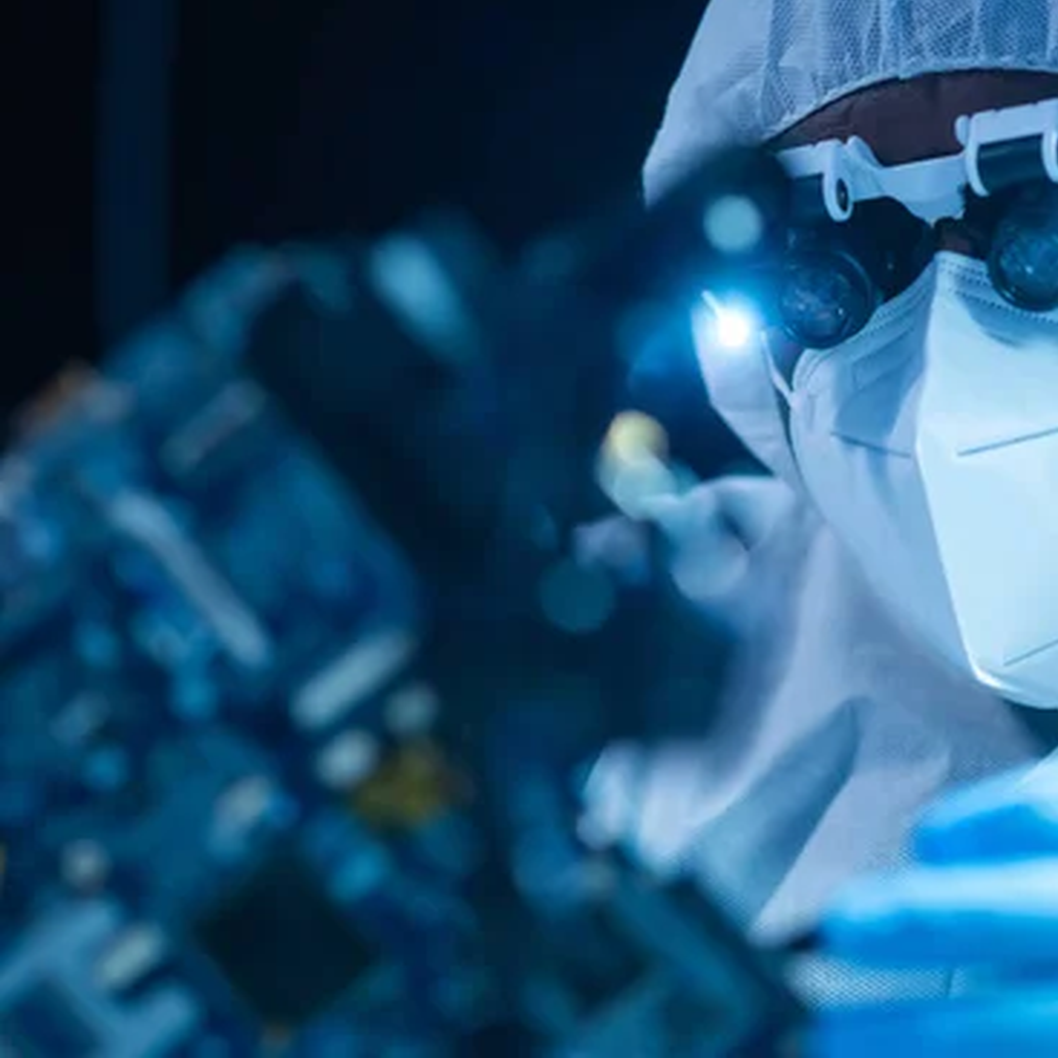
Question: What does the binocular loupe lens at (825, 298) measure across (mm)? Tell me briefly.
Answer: Side to side, the width of the binocular loupe lens at (825, 298) is about 28 millimetres.

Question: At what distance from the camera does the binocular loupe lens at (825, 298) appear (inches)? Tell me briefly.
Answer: The binocular loupe lens at (825, 298) is at a depth of 28 inches.

